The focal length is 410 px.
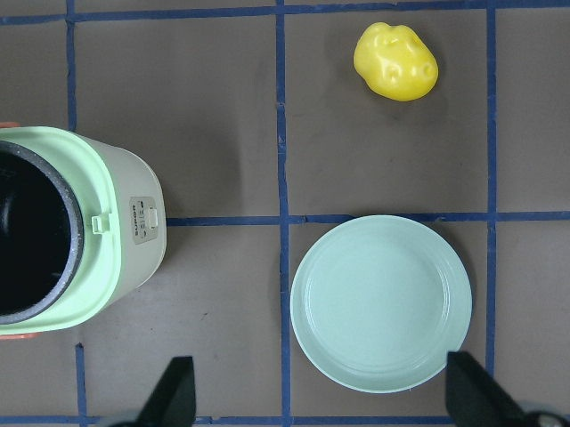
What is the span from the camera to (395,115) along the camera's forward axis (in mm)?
466

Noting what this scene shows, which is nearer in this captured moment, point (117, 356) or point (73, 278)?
point (73, 278)

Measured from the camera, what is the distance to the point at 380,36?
41.5 cm

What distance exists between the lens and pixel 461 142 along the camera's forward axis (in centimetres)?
46.5

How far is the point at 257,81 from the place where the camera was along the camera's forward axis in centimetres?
46.8

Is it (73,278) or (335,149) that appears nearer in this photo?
(73,278)

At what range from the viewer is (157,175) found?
477 mm

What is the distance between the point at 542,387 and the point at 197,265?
16.82 inches

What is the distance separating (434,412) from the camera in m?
0.481

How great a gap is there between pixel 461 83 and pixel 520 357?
322 mm

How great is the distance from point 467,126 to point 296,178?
0.660ft

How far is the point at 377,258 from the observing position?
46.5 cm

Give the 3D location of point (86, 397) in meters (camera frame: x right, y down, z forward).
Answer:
(-0.245, 0.225, 0.494)

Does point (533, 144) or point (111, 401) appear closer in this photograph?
point (533, 144)

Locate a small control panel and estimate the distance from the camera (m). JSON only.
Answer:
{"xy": [143, 221], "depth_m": 0.377}

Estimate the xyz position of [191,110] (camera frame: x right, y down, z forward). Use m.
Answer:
(-0.114, -0.115, 0.473)

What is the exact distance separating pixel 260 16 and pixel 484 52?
0.255m

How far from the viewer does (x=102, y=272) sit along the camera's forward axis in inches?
12.70
